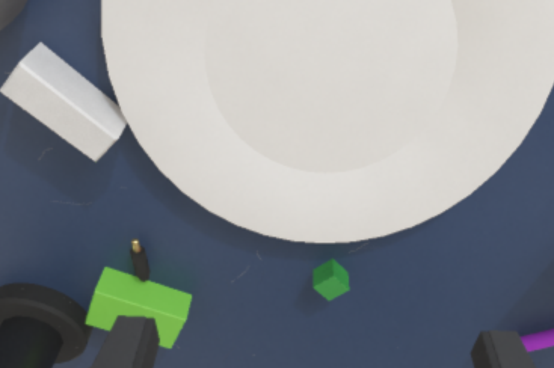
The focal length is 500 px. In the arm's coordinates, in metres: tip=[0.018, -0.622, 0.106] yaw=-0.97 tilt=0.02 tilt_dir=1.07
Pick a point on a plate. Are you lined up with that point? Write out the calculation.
Plate: pixel (335, 23)
Spot straight below the gripper: (315, 46)
Error right in the picture ≈ 0.010 m
Error up in the picture ≈ 0.013 m
Picture right, in the arm's axes = (cos(yaw), sin(yaw)) = (cos(-0.97), sin(-0.97)) = (0.565, -0.825)
Picture up, in the arm's axes = (-sin(yaw), cos(yaw)) = (0.825, 0.565)
Move = error right × picture right + error up × picture up = 0.010 × (0.565, -0.825) + 0.013 × (0.825, 0.565) = (0.016, -0.001) m
Target = tip + move = (0.018, -0.622) + (0.016, -0.001) = (0.034, -0.623) m
Distance to move = √(0.016² + (-0.001)²) = 0.016 m
Lined up (within 0.02 m)? 0.016 < 0.02, so yes
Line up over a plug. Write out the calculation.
Plug: pixel (139, 260)
Spot straight below the gripper: (315, 46)
Error right in the picture ≈ -0.121 m
Error up in the picture ≈ -0.163 m
Picture right, in the arm's axes = (cos(yaw), sin(yaw)) = (cos(-0.97), sin(-0.97)) = (0.565, -0.825)
Picture up, in the arm's axes = (-sin(yaw), cos(yaw)) = (0.825, 0.565)
Move = error right × picture right + error up × picture up = -0.121 × (0.565, -0.825) + (-0.163) × (0.825, 0.565) = (-0.203, 0.008) m
Target = tip + move = (0.018, -0.622) + (-0.203, 0.008) = (-0.185, -0.614) m
Distance to move = √((-0.203)² + 0.008²) = 0.203 m
Lined up before moving (within 0.02 m)? 0.203 ≥ 0.02, so no
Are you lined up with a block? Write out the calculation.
Block: pixel (65, 101)
Spot straight below the gripper: (315, 46)
Error right in the picture ≈ -0.134 m
Error up in the picture ≈ -0.027 m
Picture right, in the arm's axes = (cos(yaw), sin(yaw)) = (cos(-0.97), sin(-0.97)) = (0.565, -0.825)
Picture up, in the arm's axes = (-sin(yaw), cos(yaw)) = (0.825, 0.565)
Move = error right × picture right + error up × picture up = -0.134 × (0.565, -0.825) + (-0.027) × (0.825, 0.565) = (-0.098, 0.095) m
Target = tip + move = (0.018, -0.622) + (-0.098, 0.095) = (-0.080, -0.527) m
Distance to move = √((-0.098)² + 0.095²) = 0.136 m
Lined up (within 0.02 m)? 0.136 ≥ 0.02, so no
